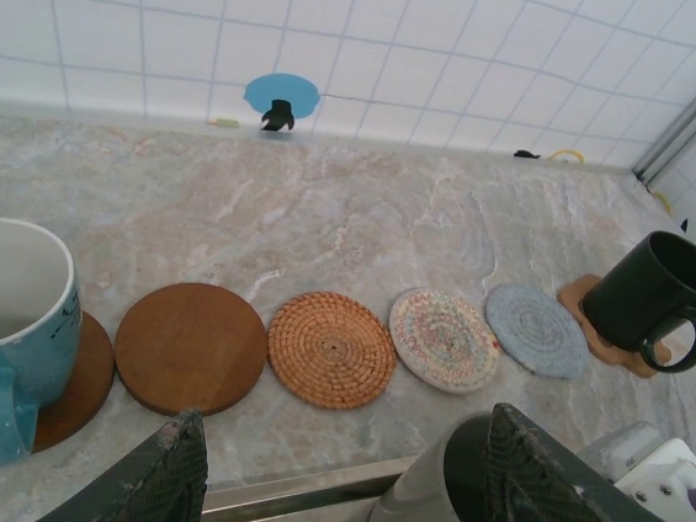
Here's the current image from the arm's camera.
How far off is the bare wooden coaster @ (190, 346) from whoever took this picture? 35.0 centimetres
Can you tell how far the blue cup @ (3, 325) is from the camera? 29.0 centimetres
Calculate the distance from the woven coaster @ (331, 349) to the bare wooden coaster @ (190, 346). 11.1 centimetres
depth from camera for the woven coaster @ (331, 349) 39.2 centimetres
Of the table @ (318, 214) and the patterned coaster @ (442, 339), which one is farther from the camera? the table
